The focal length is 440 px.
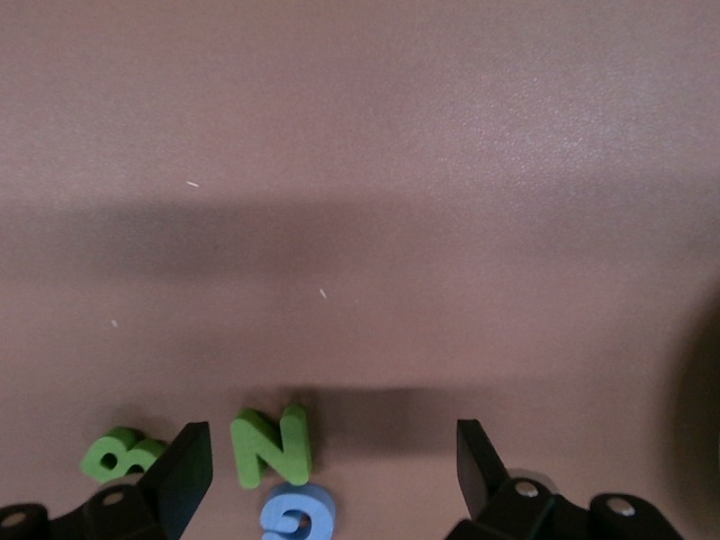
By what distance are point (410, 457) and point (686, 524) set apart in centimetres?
12.0

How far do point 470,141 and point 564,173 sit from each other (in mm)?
37

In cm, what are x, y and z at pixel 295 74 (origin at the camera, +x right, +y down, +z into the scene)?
(-2.4, -7.1, 15.7)

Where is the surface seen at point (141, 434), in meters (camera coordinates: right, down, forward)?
(-0.095, 0.070, 0.186)

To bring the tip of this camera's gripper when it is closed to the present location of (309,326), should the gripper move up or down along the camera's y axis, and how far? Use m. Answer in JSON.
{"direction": "up", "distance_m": 0.038}

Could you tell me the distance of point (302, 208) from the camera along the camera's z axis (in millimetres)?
166

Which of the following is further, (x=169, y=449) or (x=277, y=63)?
(x=277, y=63)

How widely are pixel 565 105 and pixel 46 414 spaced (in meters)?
0.24

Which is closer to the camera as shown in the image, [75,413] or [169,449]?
[169,449]

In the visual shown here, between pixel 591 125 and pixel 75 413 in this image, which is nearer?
pixel 591 125

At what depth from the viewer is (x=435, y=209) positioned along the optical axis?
16.5 cm

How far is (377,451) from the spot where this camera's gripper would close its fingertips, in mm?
31

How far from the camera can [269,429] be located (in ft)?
0.59

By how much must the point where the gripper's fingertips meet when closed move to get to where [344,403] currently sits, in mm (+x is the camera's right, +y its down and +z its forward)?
(3, -5, 16)

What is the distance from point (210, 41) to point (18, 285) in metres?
0.12

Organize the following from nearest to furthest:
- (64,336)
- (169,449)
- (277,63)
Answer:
1. (169,449)
2. (277,63)
3. (64,336)

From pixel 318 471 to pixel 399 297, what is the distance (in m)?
0.09

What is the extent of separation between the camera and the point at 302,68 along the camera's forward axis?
6.15 inches

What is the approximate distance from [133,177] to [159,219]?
0.73 inches

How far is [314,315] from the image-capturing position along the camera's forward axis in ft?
0.57

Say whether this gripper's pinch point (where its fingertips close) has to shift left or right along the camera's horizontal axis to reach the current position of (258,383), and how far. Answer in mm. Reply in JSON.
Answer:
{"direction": "left", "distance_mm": 32}

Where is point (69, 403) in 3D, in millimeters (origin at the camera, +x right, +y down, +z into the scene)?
(-125, 56, 184)

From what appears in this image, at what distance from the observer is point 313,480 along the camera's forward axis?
7.39 inches

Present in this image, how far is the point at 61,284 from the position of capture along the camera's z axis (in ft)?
0.57

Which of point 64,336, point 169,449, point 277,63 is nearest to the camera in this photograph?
point 169,449

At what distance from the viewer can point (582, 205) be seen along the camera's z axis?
6.41 inches

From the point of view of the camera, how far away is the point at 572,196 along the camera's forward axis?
0.16 metres
